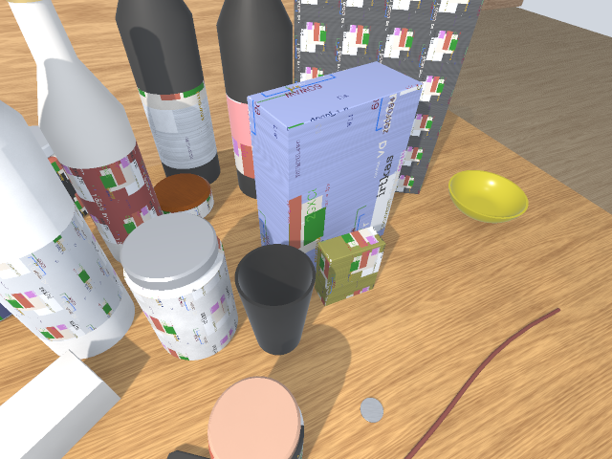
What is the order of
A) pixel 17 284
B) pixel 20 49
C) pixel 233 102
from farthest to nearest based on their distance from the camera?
1. pixel 20 49
2. pixel 233 102
3. pixel 17 284

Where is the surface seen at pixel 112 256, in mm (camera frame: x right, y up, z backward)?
(-253, -36, -456)

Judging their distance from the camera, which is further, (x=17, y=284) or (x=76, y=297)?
(x=76, y=297)

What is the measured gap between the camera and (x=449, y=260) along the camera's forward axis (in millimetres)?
467

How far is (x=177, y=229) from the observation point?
0.990 ft

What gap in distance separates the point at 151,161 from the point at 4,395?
0.65m

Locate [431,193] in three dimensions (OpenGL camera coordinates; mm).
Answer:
(204, 58, -565)

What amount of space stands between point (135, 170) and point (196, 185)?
0.14m

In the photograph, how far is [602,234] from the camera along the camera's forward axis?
1.670 feet

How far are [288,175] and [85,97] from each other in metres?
0.19

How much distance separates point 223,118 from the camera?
892 mm

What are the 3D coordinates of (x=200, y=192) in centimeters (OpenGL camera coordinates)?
(-15.1, 5.2, -49.7)

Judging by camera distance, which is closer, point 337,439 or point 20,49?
point 337,439

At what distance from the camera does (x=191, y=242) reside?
11.50 inches

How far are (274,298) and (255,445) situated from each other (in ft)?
0.56

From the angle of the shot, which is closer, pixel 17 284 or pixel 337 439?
pixel 17 284

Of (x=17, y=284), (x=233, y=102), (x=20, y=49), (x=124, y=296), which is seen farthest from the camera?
(x=20, y=49)

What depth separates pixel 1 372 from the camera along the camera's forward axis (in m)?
0.35

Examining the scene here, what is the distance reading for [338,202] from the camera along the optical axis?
379mm

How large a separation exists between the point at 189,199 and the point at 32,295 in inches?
9.19

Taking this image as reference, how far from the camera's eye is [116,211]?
0.38 metres

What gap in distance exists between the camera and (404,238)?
0.49 metres

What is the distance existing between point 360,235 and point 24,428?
1.096 ft
